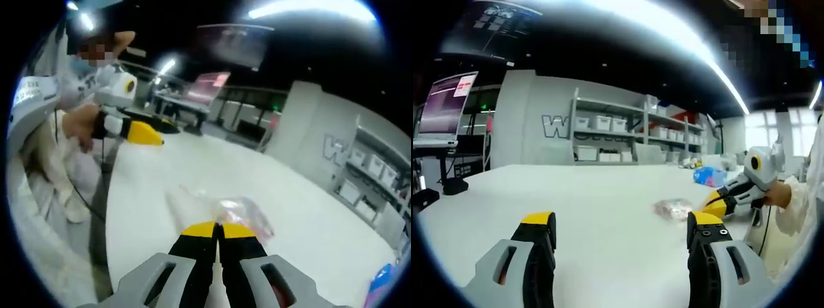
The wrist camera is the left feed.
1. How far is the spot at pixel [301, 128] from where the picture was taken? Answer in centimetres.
239.1cm
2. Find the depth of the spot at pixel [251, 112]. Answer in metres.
3.858m
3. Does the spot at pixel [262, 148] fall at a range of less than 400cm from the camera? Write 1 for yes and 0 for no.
1
